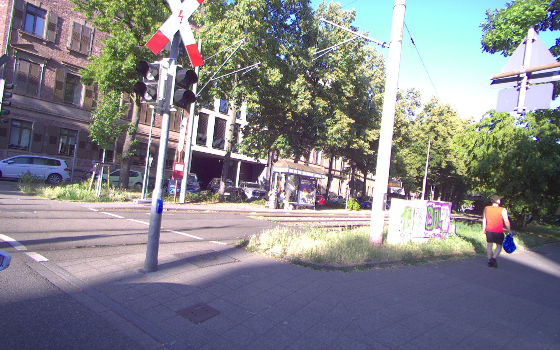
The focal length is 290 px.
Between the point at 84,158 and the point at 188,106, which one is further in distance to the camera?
the point at 84,158

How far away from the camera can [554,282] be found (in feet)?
22.5

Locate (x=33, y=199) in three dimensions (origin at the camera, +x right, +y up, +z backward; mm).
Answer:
(-9023, -602, -10501)

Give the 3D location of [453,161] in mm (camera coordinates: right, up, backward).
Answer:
(23136, 2818, -38778)

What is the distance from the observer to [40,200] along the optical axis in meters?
10.6

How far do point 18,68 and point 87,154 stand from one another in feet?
22.1

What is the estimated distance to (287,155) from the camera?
19.9 metres

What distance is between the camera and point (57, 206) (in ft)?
30.4

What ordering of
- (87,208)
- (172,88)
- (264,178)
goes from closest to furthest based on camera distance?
(172,88) → (87,208) → (264,178)

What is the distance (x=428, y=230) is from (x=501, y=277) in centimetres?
239

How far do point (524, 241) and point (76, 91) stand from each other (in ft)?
101

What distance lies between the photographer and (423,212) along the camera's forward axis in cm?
857

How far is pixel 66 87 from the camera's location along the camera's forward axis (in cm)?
2437

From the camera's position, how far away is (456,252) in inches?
341

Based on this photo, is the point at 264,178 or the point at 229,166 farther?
the point at 264,178

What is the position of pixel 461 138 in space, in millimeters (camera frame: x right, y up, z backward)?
(15262, 3567, -24324)

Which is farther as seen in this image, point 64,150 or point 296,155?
point 64,150

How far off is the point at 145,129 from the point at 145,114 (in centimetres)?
124

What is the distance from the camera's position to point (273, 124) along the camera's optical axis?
2027 cm

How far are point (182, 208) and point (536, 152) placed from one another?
2180cm

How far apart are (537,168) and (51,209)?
80.0 ft

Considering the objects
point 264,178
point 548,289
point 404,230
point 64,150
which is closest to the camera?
point 548,289

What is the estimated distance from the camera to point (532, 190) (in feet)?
69.3
